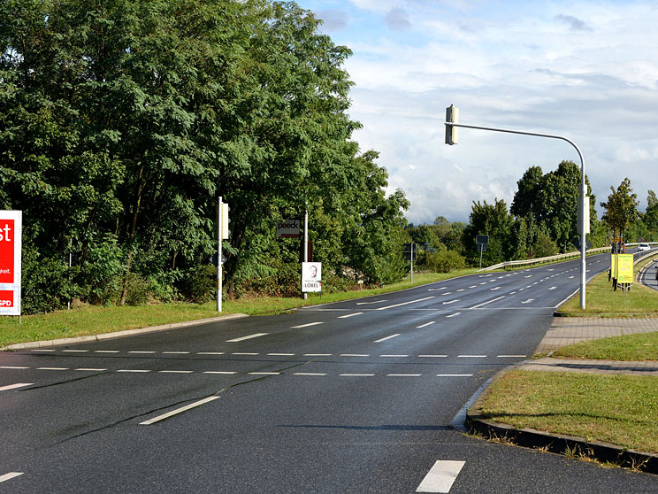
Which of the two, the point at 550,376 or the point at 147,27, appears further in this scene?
the point at 147,27

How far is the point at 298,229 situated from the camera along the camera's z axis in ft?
127

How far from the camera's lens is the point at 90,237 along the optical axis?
92.2 feet

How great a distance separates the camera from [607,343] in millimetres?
16174

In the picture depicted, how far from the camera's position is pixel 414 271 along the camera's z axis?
261 feet

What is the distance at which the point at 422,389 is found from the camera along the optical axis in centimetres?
1130

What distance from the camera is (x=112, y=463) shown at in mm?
6970

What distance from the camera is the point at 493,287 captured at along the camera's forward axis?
165 ft

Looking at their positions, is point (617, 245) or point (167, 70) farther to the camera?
point (617, 245)

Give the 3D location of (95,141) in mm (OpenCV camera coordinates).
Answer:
(-7176, -3251, 25640)

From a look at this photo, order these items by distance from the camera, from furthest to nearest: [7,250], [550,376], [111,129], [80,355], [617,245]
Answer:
[617,245]
[111,129]
[7,250]
[80,355]
[550,376]

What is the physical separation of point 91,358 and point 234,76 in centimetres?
1575

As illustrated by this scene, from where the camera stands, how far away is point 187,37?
2814 cm

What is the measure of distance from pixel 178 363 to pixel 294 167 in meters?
18.1

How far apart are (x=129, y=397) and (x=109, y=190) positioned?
17180mm

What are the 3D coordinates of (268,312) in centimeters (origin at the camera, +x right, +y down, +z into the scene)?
(-217, 234, 2961)

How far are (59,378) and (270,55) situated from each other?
22.6 metres

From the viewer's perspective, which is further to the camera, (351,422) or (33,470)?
(351,422)

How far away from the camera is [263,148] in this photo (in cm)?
3119

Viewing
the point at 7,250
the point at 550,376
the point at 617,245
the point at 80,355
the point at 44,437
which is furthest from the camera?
the point at 617,245

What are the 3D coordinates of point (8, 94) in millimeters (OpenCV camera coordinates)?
(-9446, -4507, 24776)

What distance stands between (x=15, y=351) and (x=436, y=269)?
211ft

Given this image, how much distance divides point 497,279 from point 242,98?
3634 centimetres
